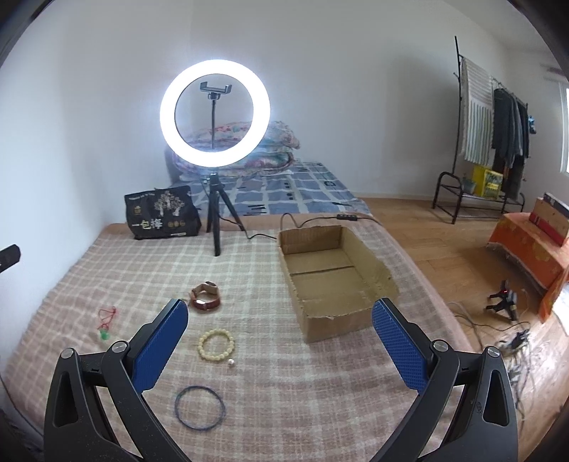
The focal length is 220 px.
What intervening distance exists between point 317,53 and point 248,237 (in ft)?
5.181

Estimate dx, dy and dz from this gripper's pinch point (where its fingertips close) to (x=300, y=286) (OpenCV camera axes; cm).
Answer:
(3.8, 6.1, 28.6)

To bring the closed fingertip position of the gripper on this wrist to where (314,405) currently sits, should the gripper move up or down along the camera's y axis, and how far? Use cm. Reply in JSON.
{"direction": "down", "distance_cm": 18.0}

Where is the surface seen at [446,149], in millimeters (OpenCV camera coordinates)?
(1635, -848, 1558)

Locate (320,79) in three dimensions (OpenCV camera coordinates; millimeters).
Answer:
(313, -1202, 1339)

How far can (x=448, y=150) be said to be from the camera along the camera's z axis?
156.0 cm

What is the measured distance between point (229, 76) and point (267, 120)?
13.7 cm

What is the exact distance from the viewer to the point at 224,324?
0.337m

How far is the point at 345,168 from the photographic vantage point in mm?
1717

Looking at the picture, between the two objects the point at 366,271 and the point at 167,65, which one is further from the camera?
the point at 167,65

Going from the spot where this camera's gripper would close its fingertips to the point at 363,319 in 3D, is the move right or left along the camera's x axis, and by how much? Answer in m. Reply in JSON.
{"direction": "right", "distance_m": 0.123}

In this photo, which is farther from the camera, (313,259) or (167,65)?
(167,65)

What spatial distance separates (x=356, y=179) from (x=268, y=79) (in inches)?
43.30

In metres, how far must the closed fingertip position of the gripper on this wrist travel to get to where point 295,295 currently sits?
0.197

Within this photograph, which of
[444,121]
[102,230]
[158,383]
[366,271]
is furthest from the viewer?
[444,121]

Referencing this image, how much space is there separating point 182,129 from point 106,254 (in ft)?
3.807

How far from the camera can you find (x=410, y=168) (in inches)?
66.48

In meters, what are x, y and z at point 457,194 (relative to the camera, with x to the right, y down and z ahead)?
(1.414, -0.330, 1.301)

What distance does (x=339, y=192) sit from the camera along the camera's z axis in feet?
3.246

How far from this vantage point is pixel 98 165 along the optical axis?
1.831 ft

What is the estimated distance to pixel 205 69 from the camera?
0.346m

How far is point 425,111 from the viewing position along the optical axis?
4.599 feet

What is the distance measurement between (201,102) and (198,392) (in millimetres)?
1754

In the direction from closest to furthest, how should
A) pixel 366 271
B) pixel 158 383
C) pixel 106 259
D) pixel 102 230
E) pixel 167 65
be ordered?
pixel 158 383
pixel 366 271
pixel 106 259
pixel 102 230
pixel 167 65

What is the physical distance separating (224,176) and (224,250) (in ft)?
2.643

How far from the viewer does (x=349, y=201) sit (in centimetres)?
86.5

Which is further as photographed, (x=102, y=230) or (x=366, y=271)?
(x=102, y=230)
